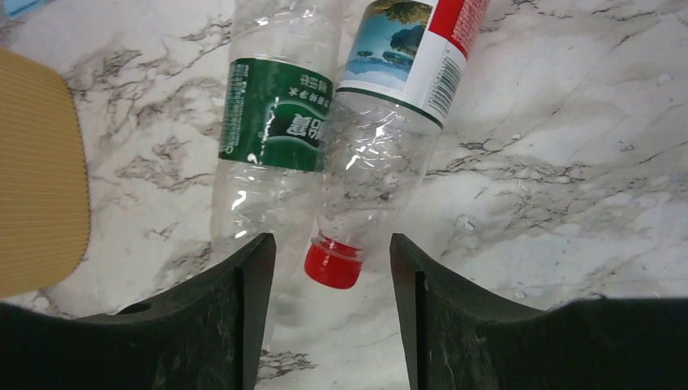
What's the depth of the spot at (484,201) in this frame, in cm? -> Roughly 21.4 centimetres.
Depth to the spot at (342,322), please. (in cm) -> 23.6 centimetres from the camera.
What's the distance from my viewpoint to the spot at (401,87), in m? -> 0.166 metres or so.
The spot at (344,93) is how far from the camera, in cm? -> Roughly 18.0 centimetres.
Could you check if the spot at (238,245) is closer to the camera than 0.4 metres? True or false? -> true
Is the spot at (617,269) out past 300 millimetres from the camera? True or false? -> false
